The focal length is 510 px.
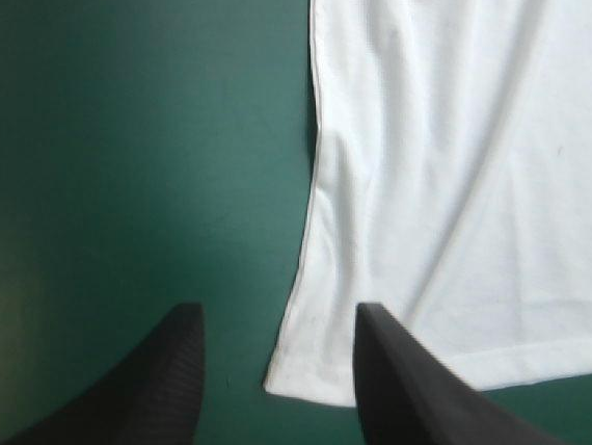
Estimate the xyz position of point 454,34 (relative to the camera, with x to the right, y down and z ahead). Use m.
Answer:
(0.096, -0.114, 0.312)

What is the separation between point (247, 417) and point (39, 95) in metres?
0.205

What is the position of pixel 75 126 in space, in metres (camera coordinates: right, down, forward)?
(-0.116, -0.051, 0.267)

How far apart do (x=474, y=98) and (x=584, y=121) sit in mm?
76

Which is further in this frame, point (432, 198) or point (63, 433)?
point (432, 198)

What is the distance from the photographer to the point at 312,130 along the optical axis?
295 mm

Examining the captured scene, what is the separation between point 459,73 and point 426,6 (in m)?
0.044

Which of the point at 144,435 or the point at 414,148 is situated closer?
the point at 144,435

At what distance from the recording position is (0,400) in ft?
0.853

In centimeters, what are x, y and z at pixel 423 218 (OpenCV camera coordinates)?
(7.5, -0.2, 30.9)

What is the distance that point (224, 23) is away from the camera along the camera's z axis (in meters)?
0.283

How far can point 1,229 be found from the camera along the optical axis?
0.853 feet

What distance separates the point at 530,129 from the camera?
324 mm

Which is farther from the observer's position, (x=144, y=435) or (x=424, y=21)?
(x=424, y=21)

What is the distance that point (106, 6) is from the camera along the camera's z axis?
0.270m

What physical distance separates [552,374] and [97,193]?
289 mm

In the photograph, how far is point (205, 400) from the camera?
0.282 metres

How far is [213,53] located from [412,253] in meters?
0.163

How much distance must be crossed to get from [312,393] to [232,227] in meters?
0.104

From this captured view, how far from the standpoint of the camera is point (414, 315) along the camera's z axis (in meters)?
0.308

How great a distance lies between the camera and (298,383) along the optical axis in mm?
293
